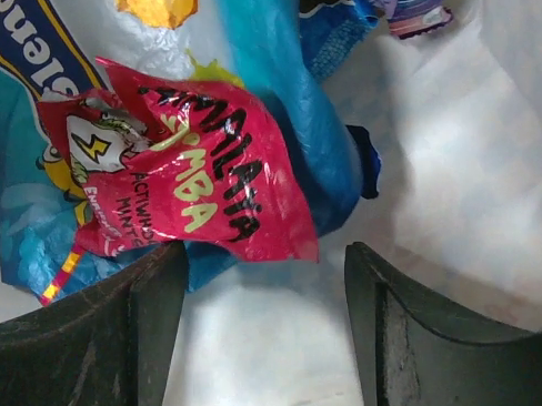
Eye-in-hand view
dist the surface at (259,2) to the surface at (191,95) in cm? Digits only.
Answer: 3.6
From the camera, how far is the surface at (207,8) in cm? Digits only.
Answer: 15.1
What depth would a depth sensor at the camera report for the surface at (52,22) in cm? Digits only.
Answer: 17.5
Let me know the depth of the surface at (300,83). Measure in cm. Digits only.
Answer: 12.9
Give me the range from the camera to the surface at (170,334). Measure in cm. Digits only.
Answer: 12.9
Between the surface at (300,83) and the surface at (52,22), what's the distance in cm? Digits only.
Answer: 11.3
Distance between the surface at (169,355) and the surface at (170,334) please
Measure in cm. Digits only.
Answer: 0.6
